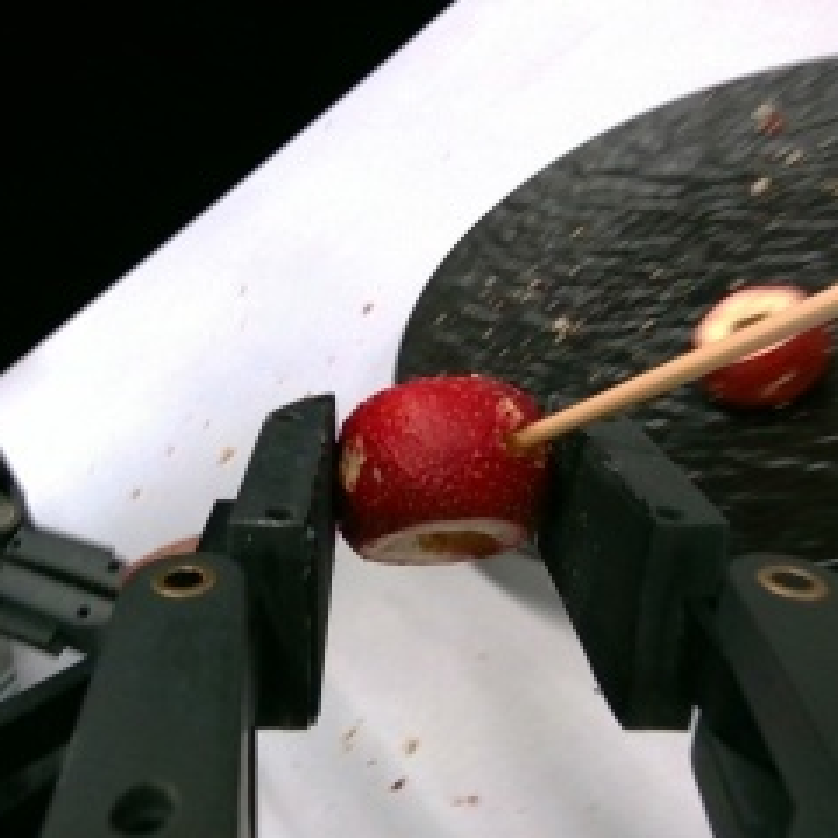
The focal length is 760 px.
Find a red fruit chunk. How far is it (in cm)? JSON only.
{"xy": [438, 490], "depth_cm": 9.1}
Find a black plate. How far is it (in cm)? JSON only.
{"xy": [797, 172], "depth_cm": 24.2}
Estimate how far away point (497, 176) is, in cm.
36.9
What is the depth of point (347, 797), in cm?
19.1
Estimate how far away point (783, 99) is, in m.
0.259
